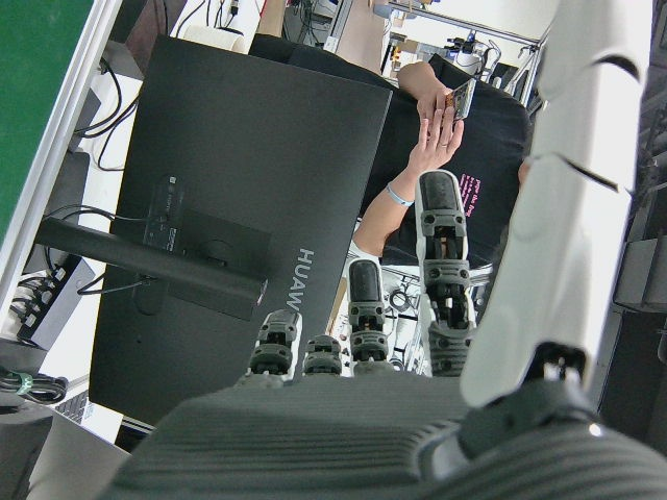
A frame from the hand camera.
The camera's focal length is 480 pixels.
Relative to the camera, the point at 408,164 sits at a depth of 115.3 cm.
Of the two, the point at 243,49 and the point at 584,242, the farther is the point at 243,49.
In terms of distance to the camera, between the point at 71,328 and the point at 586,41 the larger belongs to the point at 71,328.
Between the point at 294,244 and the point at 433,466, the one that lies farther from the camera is the point at 294,244.
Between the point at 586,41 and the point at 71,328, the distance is 90.8 cm.
